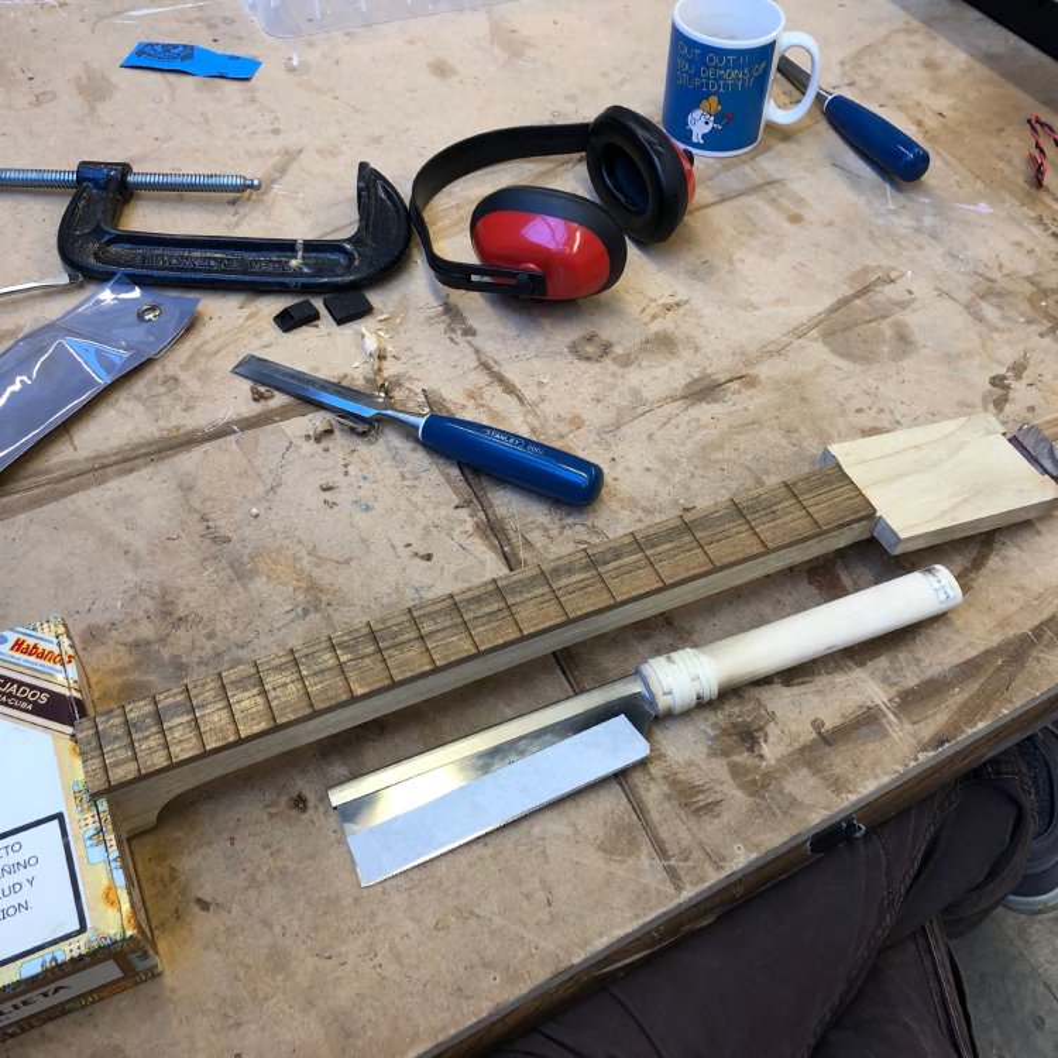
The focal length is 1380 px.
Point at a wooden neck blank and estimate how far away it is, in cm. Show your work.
Position in the image: (456, 641)
Endpoints: (89, 770), (862, 494)
Size in the image = sqrt((862 - 89)**2 + (770 - 494)**2) = 821 px
Actual size ~ 43.6 cm
Distance = focal length * actual size / size in the image = 1380 * 43.6 / 821 = 73.3 cm
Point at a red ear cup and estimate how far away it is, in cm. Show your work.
Position in the image: (550, 239)
Endpoints: (473, 213), (624, 264)
Size in the image = sqrt((624 - 473)**2 + (264 - 213)**2) = 159 px
Actual size ~ 10.2 cm
Distance = focal length * actual size / size in the image = 1380 * 10.2 / 159 = 88.5 cm
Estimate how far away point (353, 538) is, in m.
0.814
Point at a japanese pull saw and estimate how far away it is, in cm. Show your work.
Position in the image: (596, 731)
Endpoints: (346, 837), (947, 574)
Size in the image = sqrt((947 - 346)**2 + (837 - 574)**2) = 656 px
Actual size ~ 34.6 cm
Distance = focal length * actual size / size in the image = 1380 * 34.6 / 656 = 72.8 cm
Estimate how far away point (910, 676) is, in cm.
77.0
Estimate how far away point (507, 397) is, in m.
0.882
